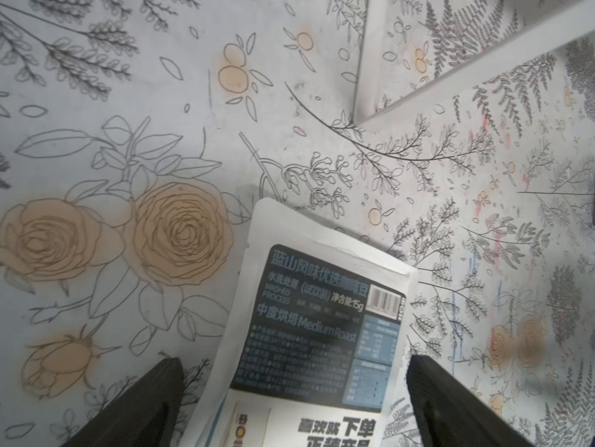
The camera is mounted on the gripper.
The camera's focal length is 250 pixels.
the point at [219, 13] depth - 107 millimetres
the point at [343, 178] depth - 132 millimetres
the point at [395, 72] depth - 148 millimetres
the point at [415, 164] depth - 153 millimetres
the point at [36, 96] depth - 82 millimetres
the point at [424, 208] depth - 156 millimetres
